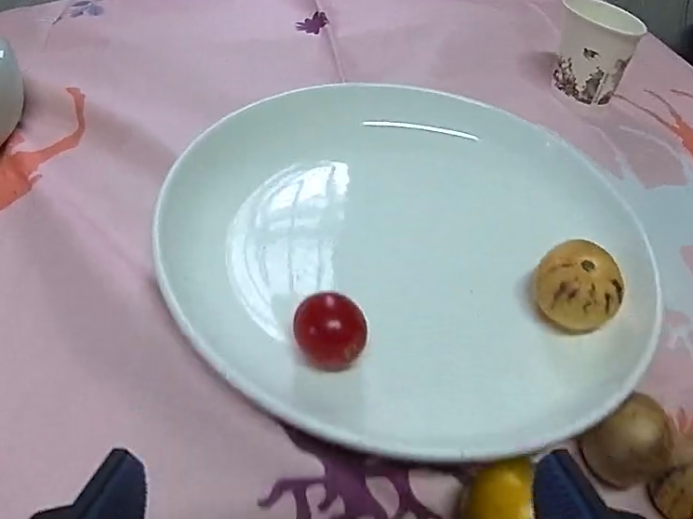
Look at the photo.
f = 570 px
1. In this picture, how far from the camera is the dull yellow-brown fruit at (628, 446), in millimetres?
It's 203 millimetres away.
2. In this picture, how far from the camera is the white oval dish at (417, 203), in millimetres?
It's 322 millimetres away.
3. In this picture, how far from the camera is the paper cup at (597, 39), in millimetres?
It's 371 millimetres away.
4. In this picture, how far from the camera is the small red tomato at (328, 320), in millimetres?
It's 227 millimetres away.
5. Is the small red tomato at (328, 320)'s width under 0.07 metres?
yes
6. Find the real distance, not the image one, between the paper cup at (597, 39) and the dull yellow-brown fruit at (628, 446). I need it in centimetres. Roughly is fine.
Around 32 centimetres, point to point.
